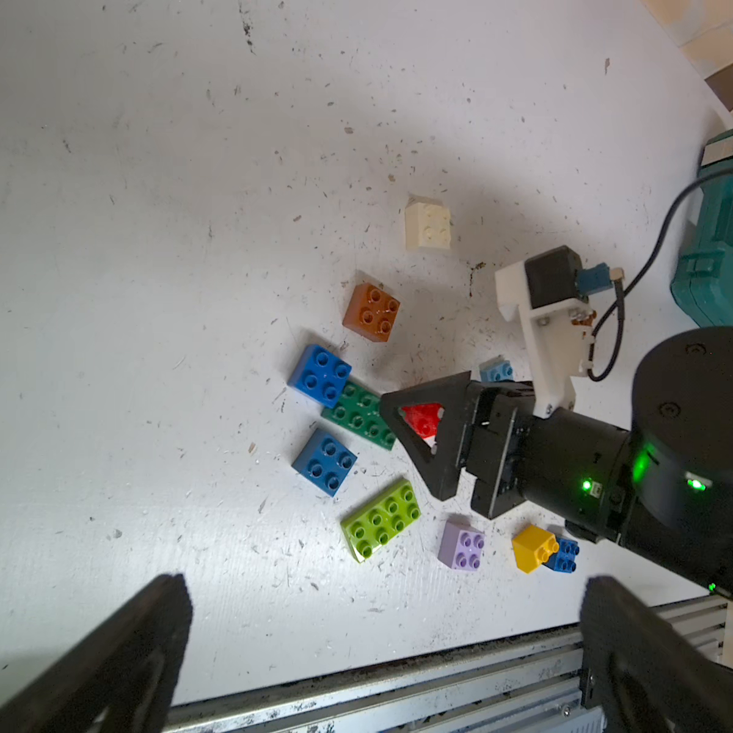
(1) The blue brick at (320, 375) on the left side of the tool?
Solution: Yes
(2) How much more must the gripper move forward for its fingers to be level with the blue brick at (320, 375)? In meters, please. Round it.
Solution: About 0.19 meters
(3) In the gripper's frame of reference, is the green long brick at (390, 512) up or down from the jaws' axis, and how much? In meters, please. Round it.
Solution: 0.15 meters down
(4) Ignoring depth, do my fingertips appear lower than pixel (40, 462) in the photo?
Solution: Yes
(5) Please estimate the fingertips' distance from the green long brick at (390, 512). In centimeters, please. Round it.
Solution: About 23 centimeters
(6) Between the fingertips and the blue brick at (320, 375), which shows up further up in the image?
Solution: The blue brick at (320, 375)
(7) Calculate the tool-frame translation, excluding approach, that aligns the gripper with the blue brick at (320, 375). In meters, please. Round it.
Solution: 0.04 meters left; 0.04 meters down
